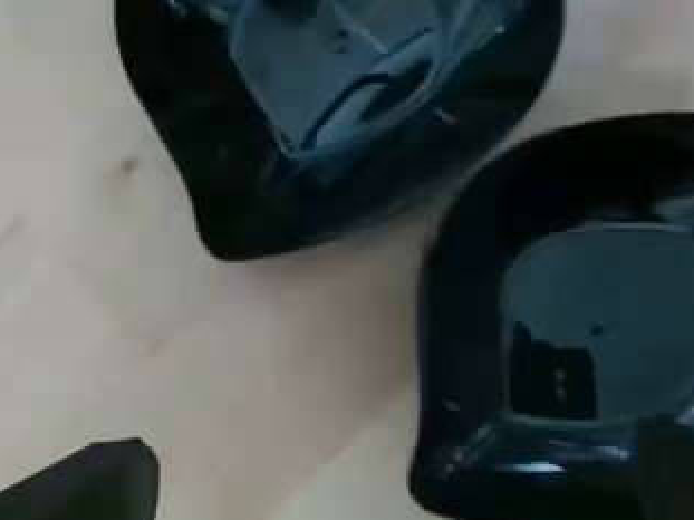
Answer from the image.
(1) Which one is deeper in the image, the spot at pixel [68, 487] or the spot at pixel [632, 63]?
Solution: the spot at pixel [632, 63]
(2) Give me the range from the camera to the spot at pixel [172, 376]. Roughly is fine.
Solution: ~17 cm
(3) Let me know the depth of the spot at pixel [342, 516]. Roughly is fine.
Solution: ~17 cm
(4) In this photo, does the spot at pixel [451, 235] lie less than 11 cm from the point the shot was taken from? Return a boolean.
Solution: false
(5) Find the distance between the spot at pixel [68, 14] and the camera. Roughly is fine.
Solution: ~17 cm
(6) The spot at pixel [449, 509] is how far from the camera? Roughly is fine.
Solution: ~15 cm
